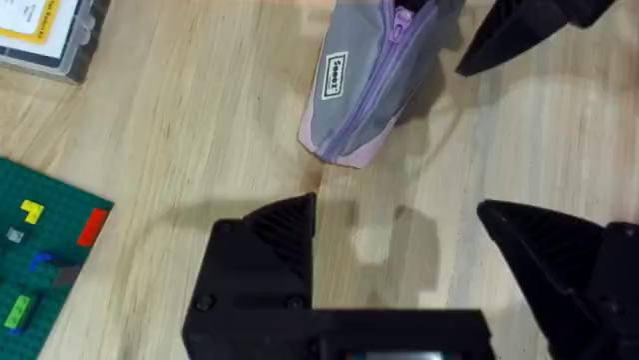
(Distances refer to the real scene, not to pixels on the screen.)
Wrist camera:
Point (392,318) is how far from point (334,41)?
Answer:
26.2 cm
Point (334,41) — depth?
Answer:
30.9 cm
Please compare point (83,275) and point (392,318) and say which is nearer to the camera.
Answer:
point (392,318)
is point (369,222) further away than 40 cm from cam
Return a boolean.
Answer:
false
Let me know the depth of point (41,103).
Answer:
32.5 cm
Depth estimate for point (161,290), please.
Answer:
31.4 cm
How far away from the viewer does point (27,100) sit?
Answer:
32.4 cm
